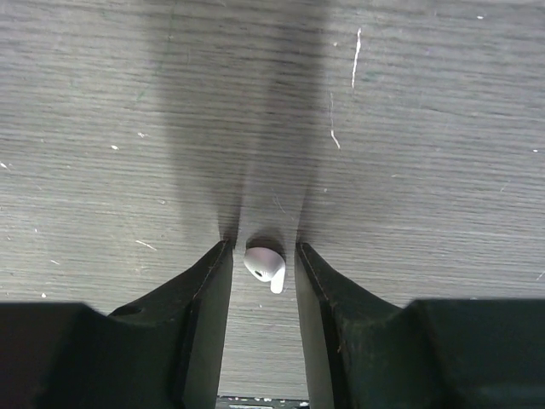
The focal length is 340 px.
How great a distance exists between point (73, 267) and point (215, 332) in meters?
0.103

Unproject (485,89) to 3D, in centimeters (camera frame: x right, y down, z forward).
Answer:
(6.8, -3.7, 10.3)

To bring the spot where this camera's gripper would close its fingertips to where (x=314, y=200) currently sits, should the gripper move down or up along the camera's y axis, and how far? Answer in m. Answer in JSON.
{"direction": "up", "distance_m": 0.021}

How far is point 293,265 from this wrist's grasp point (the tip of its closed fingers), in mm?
20

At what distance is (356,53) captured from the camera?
96mm

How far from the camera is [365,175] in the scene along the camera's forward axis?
125mm

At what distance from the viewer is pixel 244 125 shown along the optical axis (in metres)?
0.112

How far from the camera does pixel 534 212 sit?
0.137 m

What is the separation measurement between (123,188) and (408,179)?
0.109 meters

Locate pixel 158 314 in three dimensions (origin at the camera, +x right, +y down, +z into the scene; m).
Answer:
(-0.023, 0.022, 0.069)

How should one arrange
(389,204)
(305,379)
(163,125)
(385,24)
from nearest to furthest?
(385,24) → (163,125) → (389,204) → (305,379)

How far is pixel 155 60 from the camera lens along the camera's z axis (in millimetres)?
98

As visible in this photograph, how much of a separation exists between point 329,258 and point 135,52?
114mm

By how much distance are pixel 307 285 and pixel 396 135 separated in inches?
2.35

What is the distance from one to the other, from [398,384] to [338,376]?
1.02 inches

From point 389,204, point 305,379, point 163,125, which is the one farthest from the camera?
point 305,379

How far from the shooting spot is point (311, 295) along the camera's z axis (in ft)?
0.295

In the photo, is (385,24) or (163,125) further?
(163,125)

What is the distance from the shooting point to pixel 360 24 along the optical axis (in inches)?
3.59

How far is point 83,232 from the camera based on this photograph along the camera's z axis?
0.146 meters

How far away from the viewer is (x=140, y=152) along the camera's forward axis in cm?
11.9

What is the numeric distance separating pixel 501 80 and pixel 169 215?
125 millimetres

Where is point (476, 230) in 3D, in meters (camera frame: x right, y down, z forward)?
(0.091, 0.010, 0.144)

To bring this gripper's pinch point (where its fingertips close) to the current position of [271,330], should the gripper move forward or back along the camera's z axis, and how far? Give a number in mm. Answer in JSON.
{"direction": "forward", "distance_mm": 51}

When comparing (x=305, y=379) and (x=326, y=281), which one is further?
(x=305, y=379)

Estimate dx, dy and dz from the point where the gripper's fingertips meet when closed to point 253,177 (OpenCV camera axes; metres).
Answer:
(-0.003, -0.029, -0.023)

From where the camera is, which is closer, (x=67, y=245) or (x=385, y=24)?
(x=385, y=24)
